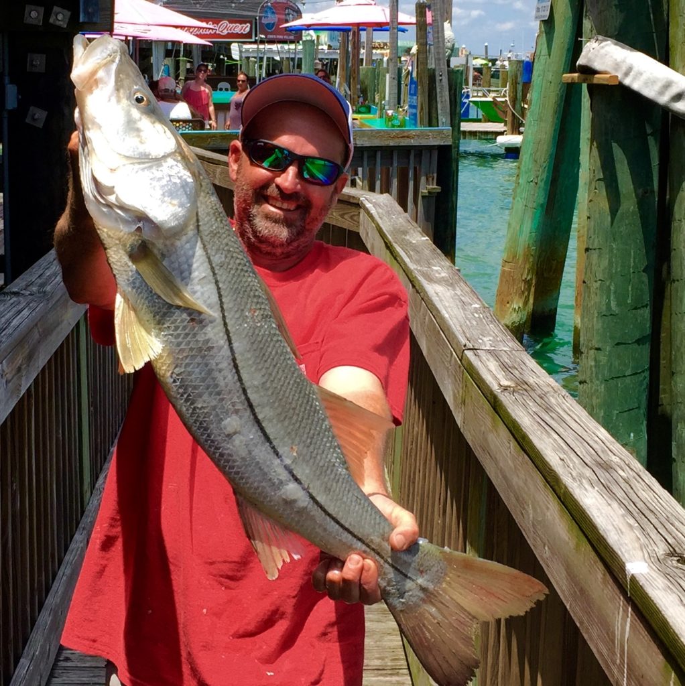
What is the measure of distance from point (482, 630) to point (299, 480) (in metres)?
0.94

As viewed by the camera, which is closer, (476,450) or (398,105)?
(476,450)

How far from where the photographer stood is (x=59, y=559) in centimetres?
392

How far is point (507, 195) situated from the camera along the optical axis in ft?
90.8

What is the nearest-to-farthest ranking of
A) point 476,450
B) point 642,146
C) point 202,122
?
point 476,450 → point 642,146 → point 202,122

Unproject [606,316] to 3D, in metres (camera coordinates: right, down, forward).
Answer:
(1.50, -0.15, 5.58)

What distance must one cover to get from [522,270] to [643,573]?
850 centimetres

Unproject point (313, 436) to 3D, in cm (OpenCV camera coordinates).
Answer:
(-6, 19, 197)

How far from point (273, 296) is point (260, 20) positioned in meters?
36.0

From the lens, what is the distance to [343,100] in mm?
2473

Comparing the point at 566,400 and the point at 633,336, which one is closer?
the point at 566,400

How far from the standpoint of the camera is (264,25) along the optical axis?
36406 mm

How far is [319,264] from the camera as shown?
8.05 ft

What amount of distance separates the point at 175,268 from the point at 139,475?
71 centimetres

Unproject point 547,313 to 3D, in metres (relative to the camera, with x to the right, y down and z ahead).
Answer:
(2.16, -0.31, 10.30)

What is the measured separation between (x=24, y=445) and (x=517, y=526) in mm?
1761

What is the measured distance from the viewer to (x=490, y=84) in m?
57.0

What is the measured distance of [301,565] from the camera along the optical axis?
7.31 feet

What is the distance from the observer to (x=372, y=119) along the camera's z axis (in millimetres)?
24172

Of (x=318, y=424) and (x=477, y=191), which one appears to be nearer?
(x=318, y=424)

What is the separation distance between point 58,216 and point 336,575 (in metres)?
3.68

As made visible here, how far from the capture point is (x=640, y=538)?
1458 millimetres

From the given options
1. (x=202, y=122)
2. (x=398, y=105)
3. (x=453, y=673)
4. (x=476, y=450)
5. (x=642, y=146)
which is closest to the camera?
(x=453, y=673)
